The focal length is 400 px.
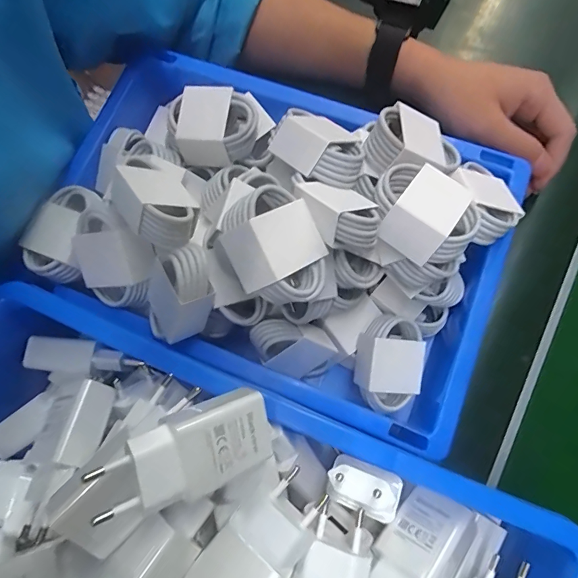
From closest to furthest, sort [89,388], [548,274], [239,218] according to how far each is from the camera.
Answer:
[239,218], [89,388], [548,274]

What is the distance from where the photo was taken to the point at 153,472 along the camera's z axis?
0.559ft

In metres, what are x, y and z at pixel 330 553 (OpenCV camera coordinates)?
(0.019, 0.124, 0.189)

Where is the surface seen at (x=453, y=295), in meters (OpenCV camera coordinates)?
(0.111, 0.004, 0.272)

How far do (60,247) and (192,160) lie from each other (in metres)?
0.105

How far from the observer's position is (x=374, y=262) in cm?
26.2

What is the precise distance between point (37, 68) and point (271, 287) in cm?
18.9

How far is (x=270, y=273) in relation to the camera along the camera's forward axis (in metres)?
0.212

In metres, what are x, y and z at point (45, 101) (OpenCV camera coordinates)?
(-0.152, -0.117, 0.251)

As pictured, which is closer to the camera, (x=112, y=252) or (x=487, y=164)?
(x=112, y=252)

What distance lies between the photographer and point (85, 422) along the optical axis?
22.9 cm

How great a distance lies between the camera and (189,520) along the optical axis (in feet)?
0.627

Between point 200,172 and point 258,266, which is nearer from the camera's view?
point 258,266

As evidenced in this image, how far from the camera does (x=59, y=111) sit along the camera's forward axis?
0.882 feet

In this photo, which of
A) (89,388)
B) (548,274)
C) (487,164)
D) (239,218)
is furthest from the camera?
(548,274)

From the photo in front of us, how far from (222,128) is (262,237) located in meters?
0.100

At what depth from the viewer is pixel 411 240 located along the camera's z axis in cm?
23.8

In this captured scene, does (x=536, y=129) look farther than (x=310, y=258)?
Yes

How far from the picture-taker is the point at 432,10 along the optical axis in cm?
32.5

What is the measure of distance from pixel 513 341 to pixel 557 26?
390mm

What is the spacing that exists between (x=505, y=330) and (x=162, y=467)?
0.555m

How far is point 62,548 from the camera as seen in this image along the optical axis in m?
0.204

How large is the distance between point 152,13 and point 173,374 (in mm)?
250
